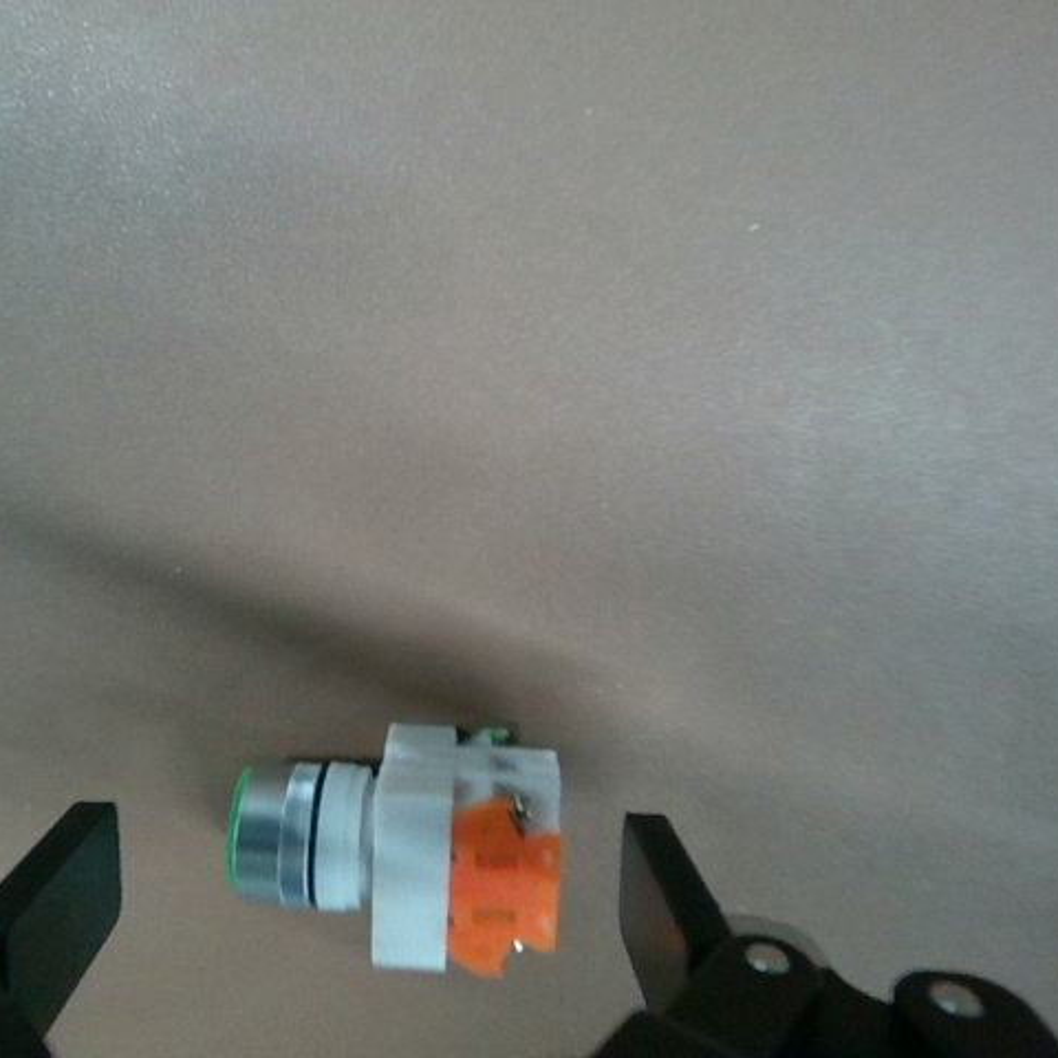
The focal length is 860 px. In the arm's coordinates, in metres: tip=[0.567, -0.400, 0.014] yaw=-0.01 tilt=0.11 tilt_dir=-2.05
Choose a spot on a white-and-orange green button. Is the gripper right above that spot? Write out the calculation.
White-and-orange green button: at (397, 843)
Where the gripper would land: (372, 861)
Offset right in the image ≈ 0.006 m
Offset up in the image ≈ 0.009 m
Image right, in the arm's axes = (cos(yaw), sin(yaw)) = (cos(-0.01), sin(-0.01)) = (1.000, -0.010)
Image up, in the arm's axes = (-sin(yaw), cos(yaw)) = (0.010, 1.000)
Move = offset right * image right + offset up * image up = 0.006 * (1.000, -0.010) + 0.009 * (0.010, 1.000) = (0.006, 0.009) m
Goal = tip + move = (0.567, -0.400) + (0.006, 0.009) = (0.573, -0.391) m
Distance to move = sqrt(0.006^2 + 0.009^2) = 0.011 m
Lined up (within 0.02 m)? 0.011 < 0.02, so yes
